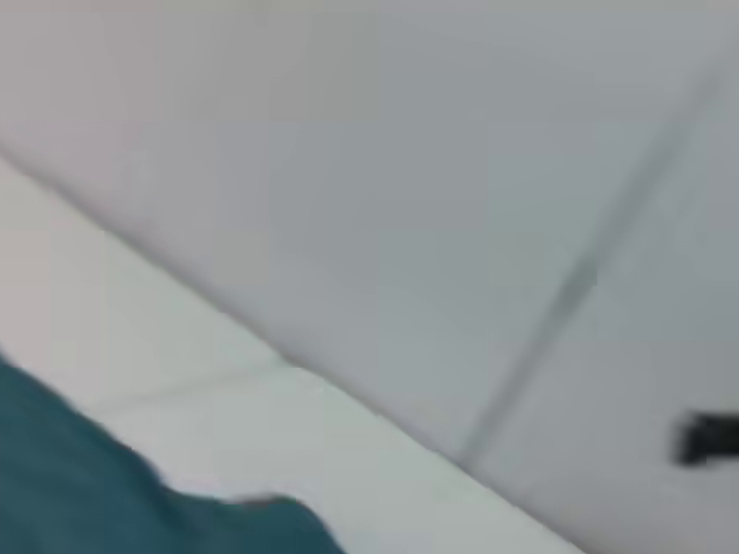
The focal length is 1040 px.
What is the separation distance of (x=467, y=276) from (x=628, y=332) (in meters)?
0.135

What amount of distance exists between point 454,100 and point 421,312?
0.175 metres

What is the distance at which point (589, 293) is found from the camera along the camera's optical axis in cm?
81.2

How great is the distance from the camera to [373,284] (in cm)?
88.5

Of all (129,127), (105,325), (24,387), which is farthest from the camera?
(129,127)

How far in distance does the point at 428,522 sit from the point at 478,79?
0.347 meters

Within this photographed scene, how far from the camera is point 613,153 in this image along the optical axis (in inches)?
31.32

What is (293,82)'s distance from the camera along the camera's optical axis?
897 millimetres

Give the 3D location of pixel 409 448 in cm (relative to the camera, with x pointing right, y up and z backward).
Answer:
(3.3, -14.2, -85.1)

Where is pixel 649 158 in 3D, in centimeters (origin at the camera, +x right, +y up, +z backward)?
(20.9, 8.9, -78.6)

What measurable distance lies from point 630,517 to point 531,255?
0.722 ft

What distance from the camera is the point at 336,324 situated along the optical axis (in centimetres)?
90.4

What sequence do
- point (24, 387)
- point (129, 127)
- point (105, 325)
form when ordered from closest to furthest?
1. point (24, 387)
2. point (105, 325)
3. point (129, 127)

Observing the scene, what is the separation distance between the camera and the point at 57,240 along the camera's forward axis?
89.5 cm

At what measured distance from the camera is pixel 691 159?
2.538ft

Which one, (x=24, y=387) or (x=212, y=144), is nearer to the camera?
(x=24, y=387)

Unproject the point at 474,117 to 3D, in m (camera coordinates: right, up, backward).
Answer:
(0.084, 0.127, -0.836)

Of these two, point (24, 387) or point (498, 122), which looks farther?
point (498, 122)

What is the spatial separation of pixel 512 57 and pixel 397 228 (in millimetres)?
165

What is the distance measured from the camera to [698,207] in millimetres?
774

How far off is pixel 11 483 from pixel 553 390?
44.4 centimetres

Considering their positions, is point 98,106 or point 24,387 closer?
point 24,387

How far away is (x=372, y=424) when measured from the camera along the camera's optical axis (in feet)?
2.816
